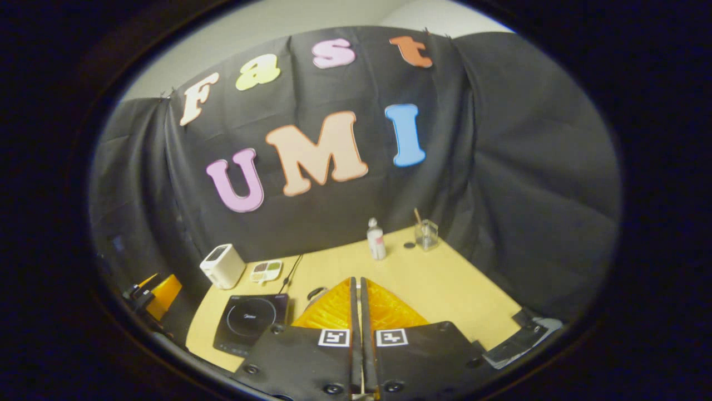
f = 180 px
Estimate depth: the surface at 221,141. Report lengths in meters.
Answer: 0.551
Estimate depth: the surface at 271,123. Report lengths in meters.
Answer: 0.615
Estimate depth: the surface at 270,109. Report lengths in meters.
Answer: 0.592
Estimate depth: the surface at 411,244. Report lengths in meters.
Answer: 0.759
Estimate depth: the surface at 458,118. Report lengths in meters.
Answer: 0.766
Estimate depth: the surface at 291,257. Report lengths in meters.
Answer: 0.814
